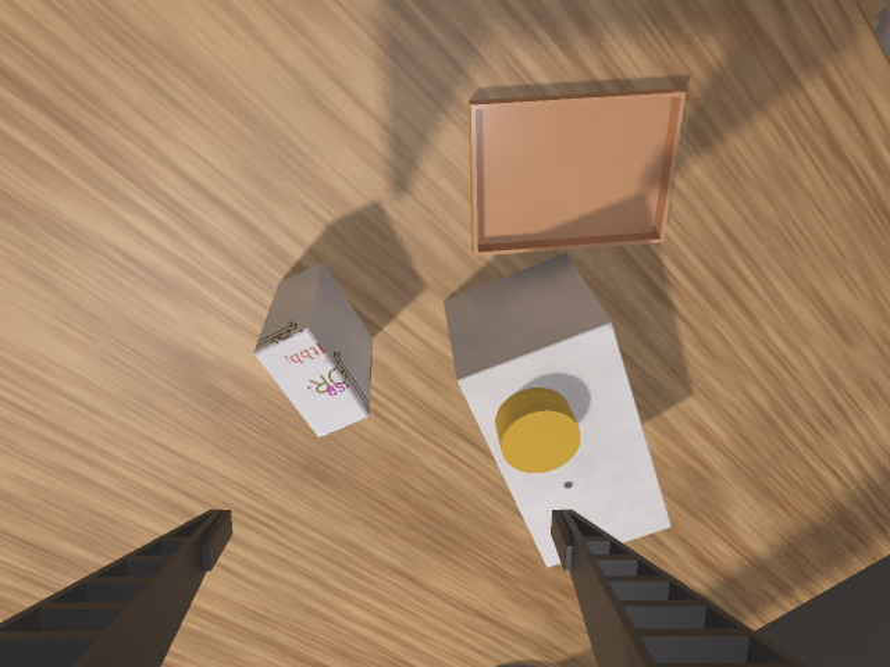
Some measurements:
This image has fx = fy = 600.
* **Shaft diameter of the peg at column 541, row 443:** 2.9 cm
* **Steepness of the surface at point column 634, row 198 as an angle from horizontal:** 0°
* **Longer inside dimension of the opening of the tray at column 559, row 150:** 7.7 cm
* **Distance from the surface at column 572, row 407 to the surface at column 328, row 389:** 9.1 cm
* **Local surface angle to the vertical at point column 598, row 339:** 90°
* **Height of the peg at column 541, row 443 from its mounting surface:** 1.4 cm
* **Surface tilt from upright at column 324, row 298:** 0°
